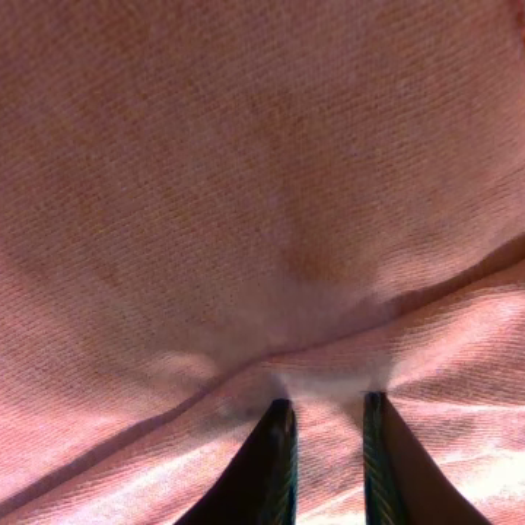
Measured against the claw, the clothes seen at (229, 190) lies left.
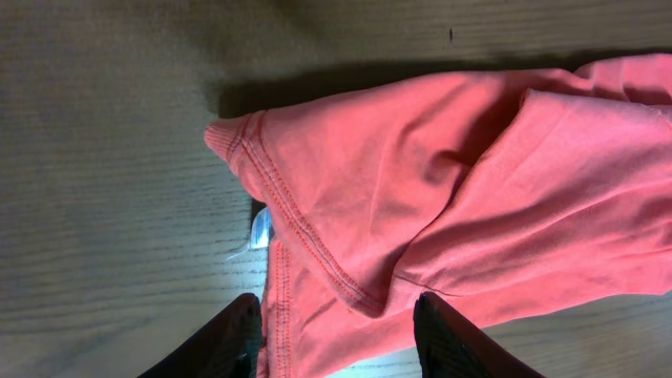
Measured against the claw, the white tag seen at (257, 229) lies left.
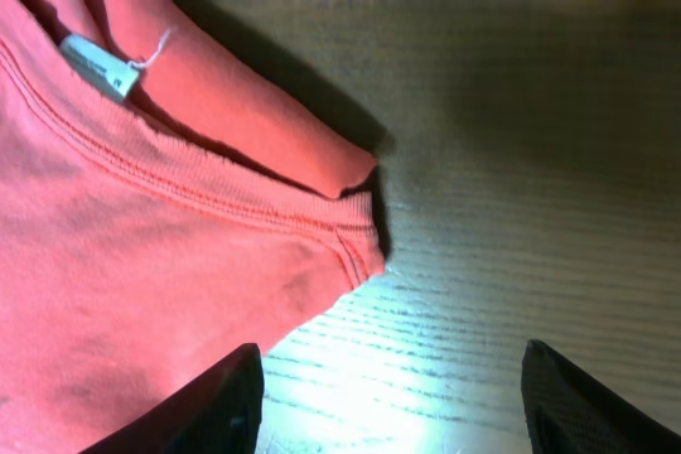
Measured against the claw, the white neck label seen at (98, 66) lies left.
